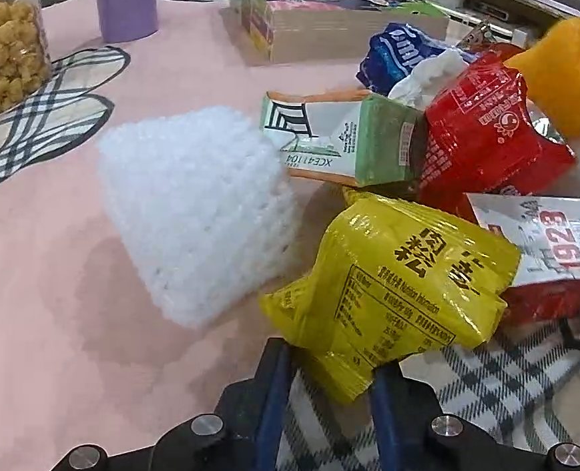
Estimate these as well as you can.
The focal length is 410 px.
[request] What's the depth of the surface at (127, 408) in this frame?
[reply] 11.7 cm
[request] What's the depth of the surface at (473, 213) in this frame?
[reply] 14.9 cm
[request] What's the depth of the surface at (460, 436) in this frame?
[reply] 7.0 cm
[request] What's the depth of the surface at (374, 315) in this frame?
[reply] 10.3 cm
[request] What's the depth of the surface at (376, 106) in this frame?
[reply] 13.1 cm
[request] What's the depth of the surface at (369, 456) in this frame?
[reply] 11.1 cm
